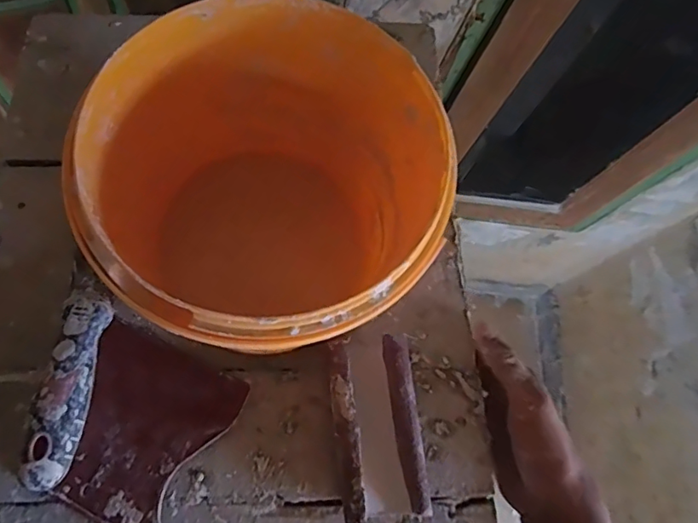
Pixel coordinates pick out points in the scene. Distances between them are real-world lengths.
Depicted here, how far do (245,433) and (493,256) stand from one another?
44.29 inches

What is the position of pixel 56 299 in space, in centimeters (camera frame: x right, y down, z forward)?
(-19.5, 2.6, 31.1)

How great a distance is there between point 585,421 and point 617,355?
0.181 metres

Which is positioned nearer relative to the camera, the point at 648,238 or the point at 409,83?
the point at 409,83

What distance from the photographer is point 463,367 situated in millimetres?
350

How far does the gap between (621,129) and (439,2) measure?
1.326ft

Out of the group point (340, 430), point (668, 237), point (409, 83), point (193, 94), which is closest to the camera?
point (409, 83)

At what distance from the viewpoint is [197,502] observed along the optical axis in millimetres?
297

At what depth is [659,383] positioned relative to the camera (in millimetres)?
1119

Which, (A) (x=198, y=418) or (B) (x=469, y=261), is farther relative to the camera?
(B) (x=469, y=261)

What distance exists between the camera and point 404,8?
0.591 metres

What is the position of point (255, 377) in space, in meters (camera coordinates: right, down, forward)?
(-0.062, 0.075, 0.326)

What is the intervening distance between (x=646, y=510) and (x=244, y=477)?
1.100 m

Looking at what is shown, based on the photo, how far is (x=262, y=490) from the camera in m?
0.306

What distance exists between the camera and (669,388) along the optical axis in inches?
43.02

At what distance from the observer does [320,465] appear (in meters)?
0.317

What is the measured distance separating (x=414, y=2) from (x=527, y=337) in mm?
1154

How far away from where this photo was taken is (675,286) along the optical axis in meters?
1.089

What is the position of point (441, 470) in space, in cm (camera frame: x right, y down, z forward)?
(5.3, 12.5, 32.8)

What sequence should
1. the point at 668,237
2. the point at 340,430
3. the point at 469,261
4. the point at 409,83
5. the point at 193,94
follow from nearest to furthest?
the point at 409,83, the point at 193,94, the point at 340,430, the point at 668,237, the point at 469,261

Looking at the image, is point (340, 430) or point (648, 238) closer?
point (340, 430)

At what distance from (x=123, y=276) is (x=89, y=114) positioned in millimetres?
73

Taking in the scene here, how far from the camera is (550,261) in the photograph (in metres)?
1.328
